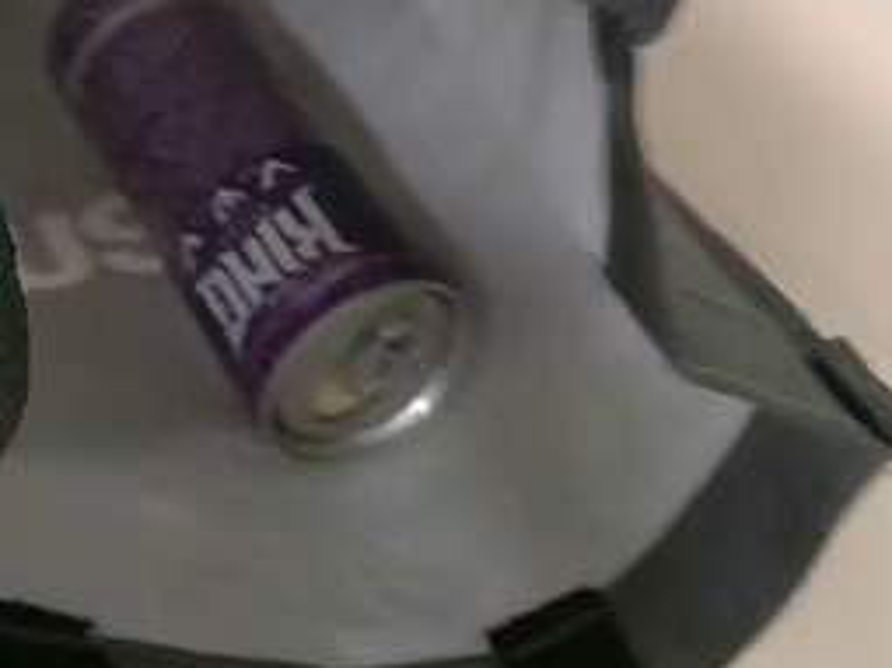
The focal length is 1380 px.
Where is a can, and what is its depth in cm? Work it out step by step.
Position in the image: (253, 201)
Edges: (161, 261), (335, 150)
Size in the image = √((335 - 161)² + (261 - 150)²) = 206 px
Real size ≈ 5.1 cm
Depth = focal length × real size / size in the image = 1380 × 5.1 / 206 = 34.2 cm
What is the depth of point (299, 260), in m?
0.319
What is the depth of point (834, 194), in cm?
44.0
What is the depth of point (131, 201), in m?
0.365
